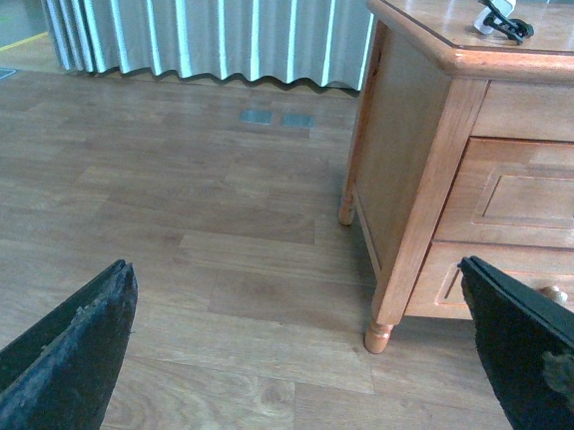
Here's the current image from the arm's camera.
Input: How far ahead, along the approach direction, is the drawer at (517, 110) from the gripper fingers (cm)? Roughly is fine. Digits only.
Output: 32
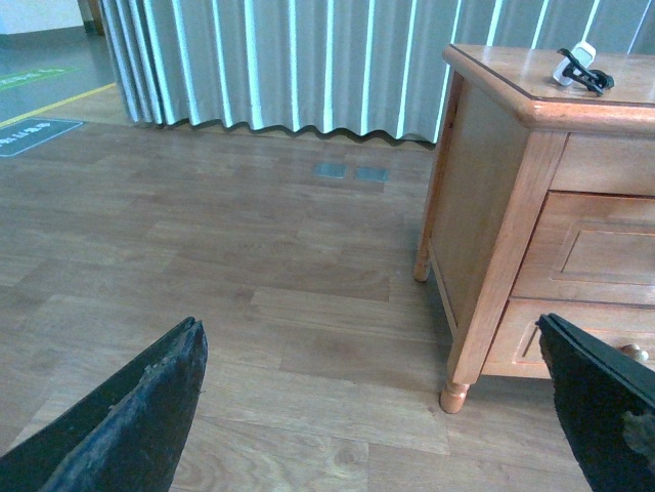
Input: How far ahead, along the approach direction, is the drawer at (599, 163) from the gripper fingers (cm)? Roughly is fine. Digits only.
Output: 32
